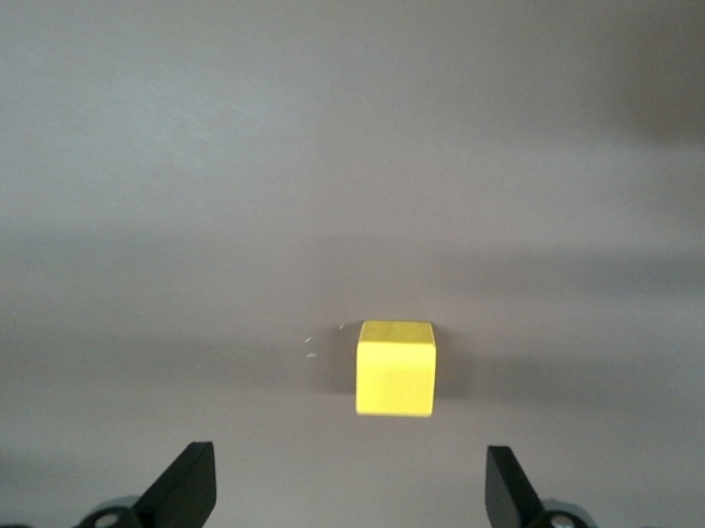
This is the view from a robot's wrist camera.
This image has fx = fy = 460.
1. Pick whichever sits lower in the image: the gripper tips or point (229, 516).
point (229, 516)
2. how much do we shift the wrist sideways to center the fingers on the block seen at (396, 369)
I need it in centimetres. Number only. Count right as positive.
+1.9
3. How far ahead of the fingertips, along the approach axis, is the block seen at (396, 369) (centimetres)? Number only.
12.3
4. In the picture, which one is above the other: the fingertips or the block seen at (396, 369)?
the block seen at (396, 369)
